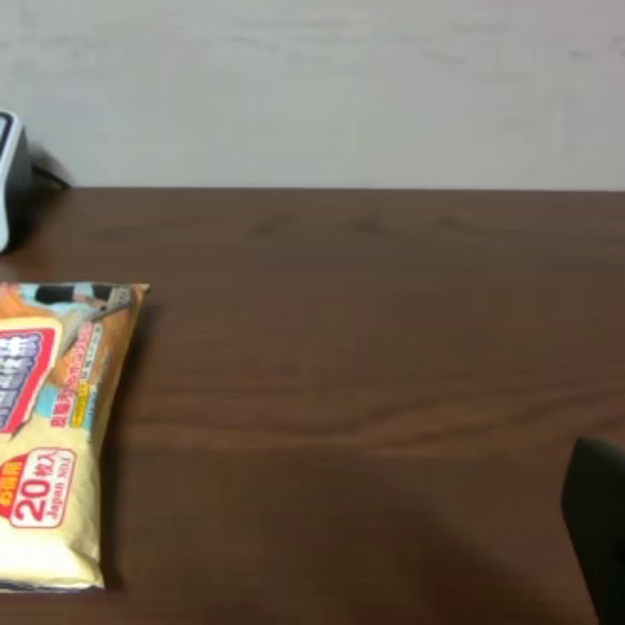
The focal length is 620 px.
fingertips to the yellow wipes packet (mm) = 221
